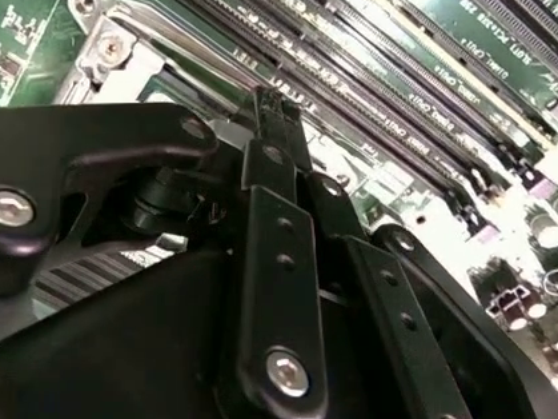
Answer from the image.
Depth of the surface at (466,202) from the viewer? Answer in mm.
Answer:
173 millimeters.
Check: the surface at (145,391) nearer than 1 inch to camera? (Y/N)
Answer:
N.
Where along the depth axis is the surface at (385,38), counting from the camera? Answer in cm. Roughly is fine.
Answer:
15 centimeters.
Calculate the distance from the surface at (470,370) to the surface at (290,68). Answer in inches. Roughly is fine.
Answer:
4 inches.
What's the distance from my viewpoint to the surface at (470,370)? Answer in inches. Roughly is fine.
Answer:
4 inches.
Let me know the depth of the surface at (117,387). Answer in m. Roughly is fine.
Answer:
0.06 meters.
